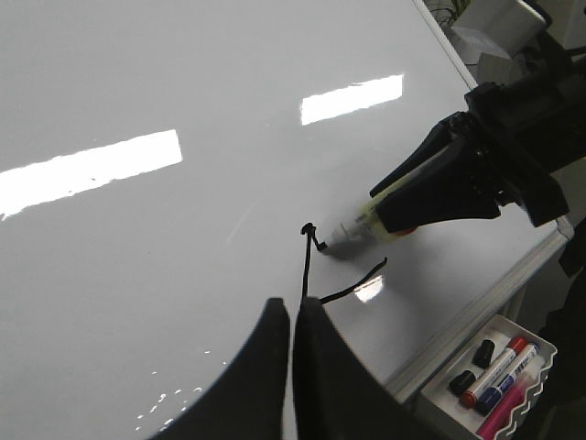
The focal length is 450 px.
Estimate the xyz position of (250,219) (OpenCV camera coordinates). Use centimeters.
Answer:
(-2.9, 1.2, 29.8)

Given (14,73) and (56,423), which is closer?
(56,423)

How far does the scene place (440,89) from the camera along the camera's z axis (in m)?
0.51

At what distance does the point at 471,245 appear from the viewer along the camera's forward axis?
1.392ft

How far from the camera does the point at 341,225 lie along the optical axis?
341 millimetres

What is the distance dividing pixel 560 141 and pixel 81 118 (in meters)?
0.28

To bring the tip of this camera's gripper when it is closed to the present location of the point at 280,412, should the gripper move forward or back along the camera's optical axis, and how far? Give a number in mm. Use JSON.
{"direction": "back", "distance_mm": 48}

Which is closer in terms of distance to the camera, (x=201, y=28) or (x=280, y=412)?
(x=280, y=412)

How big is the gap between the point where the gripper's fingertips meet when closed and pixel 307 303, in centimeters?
1.3

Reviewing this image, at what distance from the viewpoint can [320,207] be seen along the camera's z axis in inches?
13.30

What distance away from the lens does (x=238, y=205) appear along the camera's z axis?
0.30 meters

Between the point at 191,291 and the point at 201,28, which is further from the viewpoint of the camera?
the point at 201,28

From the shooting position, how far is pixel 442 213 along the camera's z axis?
0.29 metres

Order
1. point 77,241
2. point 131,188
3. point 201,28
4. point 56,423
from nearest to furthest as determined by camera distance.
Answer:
point 56,423
point 77,241
point 131,188
point 201,28

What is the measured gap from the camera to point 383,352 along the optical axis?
0.31m

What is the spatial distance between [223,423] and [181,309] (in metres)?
0.20

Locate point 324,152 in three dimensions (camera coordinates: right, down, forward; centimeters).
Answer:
(2.5, -4.0, 36.6)

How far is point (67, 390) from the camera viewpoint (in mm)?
206

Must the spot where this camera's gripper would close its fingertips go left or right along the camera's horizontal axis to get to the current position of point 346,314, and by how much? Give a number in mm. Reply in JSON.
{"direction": "right", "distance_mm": 37}

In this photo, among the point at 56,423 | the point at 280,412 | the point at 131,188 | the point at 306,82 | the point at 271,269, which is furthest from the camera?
the point at 306,82

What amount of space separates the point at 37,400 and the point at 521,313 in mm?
623

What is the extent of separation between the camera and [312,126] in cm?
37.1

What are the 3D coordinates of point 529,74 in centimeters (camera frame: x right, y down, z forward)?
(14.5, -7.8, 27.9)

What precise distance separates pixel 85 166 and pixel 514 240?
41.0cm

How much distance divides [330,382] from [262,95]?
0.987ft

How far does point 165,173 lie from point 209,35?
0.13 metres

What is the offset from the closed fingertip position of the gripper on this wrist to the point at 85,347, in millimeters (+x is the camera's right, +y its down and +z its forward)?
(-99, 37, 101)
